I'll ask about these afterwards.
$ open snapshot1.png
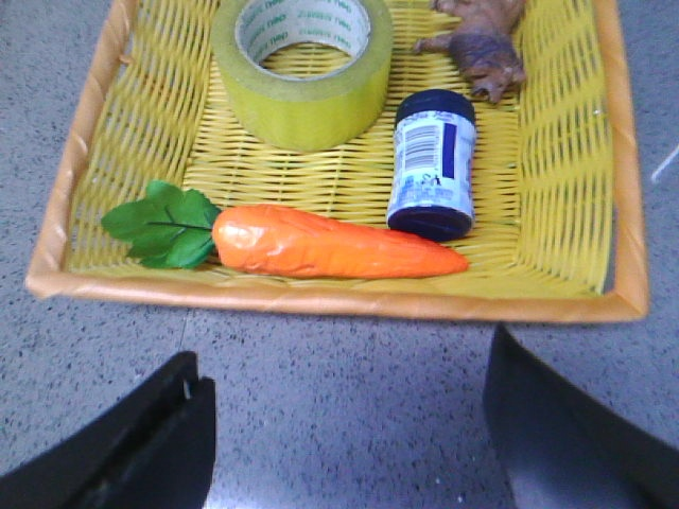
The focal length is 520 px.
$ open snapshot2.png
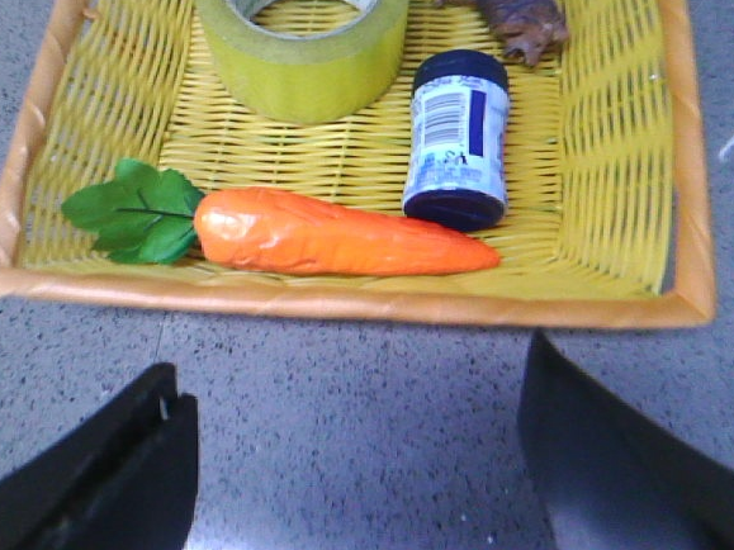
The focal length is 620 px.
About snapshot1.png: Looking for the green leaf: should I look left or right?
left
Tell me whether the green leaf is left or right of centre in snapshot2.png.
left
